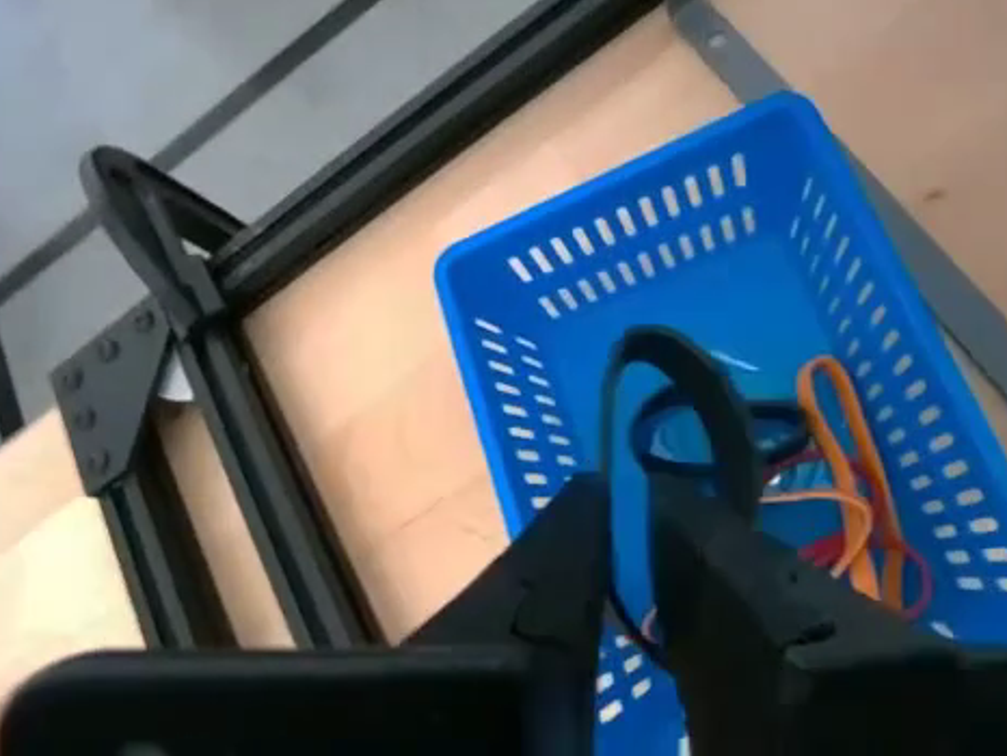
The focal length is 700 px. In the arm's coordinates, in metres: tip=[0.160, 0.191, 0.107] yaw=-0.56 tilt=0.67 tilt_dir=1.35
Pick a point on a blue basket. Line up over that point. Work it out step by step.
Blue basket: pixel (511, 303)
Spot straight below the gripper: (688, 533)
Offset right in the picture: about -0.049 m
Offset up in the picture: about 0.069 m
Picture right, in the arm's axes = (cos(yaw), sin(yaw)) = (cos(-0.56), sin(-0.56)) = (0.847, -0.531)
Picture up, in the arm's axes = (-sin(yaw), cos(yaw)) = (0.531, 0.847)
Move = offset right * picture right + offset up * picture up = -0.049 * (0.847, -0.531) + 0.069 * (0.531, 0.847) = (-0.005, 0.084) m
New position = tip + move = (0.160, 0.191) + (-0.005, 0.084) = (0.155, 0.275) m
Distance to move = sqrt((-0.005)^2 + 0.084^2) = 0.084 m
Lined up already (within 0.02 m)? 0.084 >= 0.02, so no
